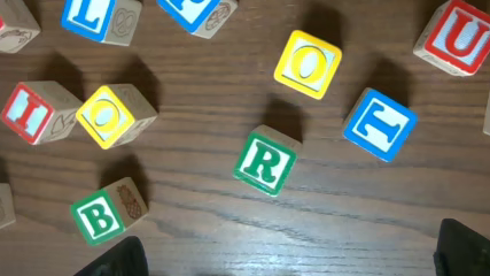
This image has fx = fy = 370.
> What's the fingertip-to-target distance if the target is the yellow-faced cube at 311,56 (centimetres)? A rough figure will do. Digits only.
13
